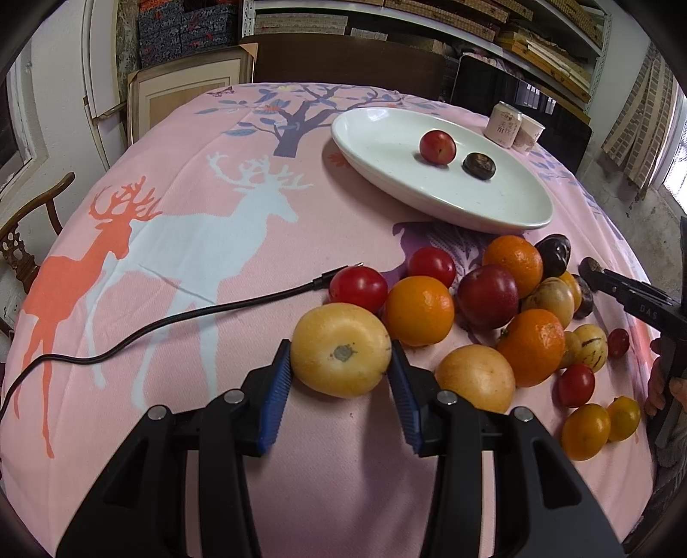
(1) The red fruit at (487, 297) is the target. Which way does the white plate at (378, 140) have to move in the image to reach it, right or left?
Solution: right
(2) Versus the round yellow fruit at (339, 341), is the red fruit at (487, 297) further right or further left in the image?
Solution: right
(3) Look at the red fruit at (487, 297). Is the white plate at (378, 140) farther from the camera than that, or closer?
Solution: farther
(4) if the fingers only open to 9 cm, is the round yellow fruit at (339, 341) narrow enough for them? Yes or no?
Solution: yes
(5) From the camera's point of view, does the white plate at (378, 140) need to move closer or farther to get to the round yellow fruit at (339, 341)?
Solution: closer
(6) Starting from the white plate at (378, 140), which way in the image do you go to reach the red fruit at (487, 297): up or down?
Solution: down
